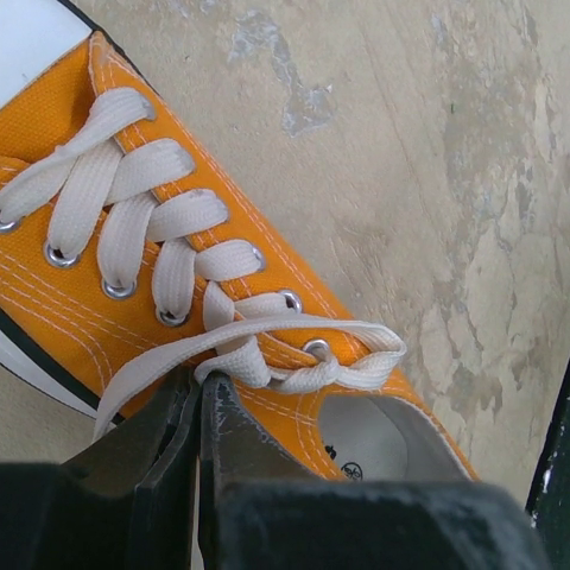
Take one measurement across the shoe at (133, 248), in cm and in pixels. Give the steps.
Real size ≈ 8.1 cm
Opposite edges: (9, 368), (219, 166)
Apparent size = √((219 - 9)² + (368 - 166)²) = 291 px
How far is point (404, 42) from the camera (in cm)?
25.9
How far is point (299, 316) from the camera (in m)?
0.14
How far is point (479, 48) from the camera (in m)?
0.29
